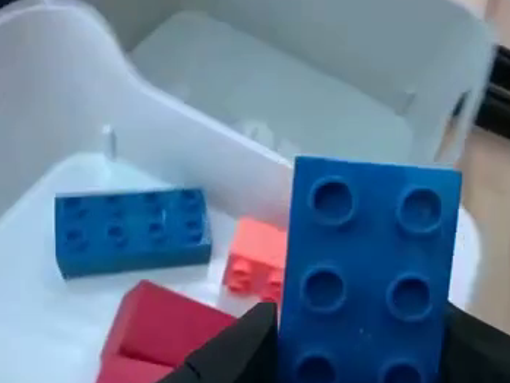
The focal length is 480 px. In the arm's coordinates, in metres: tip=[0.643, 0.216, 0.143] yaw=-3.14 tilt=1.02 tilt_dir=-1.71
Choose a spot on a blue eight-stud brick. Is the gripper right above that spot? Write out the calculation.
Blue eight-stud brick: at (367, 312)
Spot straight below the gripper: (348, 325)
Offset right in the image ≈ -0.002 m
Offset up in the image ≈ -0.007 m, after correcting for the viewing angle (in raw pixels, the point is above the landing spot)
Image right, in the arm's axes = (cos(yaw), sin(yaw)) = (cos(-3.14), sin(-3.14)) = (-1.000, -0.002)
Image up, in the arm's axes = (-sin(yaw), cos(yaw)) = (0.002, -1.000)
Move = offset right * image right + offset up * image up = -0.002 * (-1.000, -0.002) + (-0.007) * (0.002, -1.000) = (0.002, 0.007) m
New position = tip + move = (0.643, 0.216) + (0.002, 0.007) = (0.645, 0.223) m
Length of the move = sqrt(0.002^2 + 0.007^2) = 0.007 m
Lined up (within 0.02 m)? 0.007 < 0.02, so yes
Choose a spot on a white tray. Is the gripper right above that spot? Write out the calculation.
White tray: at (10, 63)
Spot straight below the gripper: (348, 325)
Offset right in the image ≈ -0.119 m
Offset up in the image ≈ 0.109 m
Image right, in the arm's axes = (cos(yaw), sin(yaw)) = (cos(-3.14), sin(-3.14)) = (-1.000, -0.002)
Image up, in the arm's axes = (-sin(yaw), cos(yaw)) = (0.002, -1.000)
Move = offset right * image right + offset up * image up = -0.119 * (-1.000, -0.002) + 0.109 * (0.002, -1.000) = (0.119, -0.109) m
New position = tip + move = (0.643, 0.216) + (0.119, -0.109) = (0.762, 0.107) m
Length of the move = sqrt(0.119^2 + (-0.109)^2) = 0.161 m
Lined up (within 0.02 m)? 0.161 >= 0.02, so no
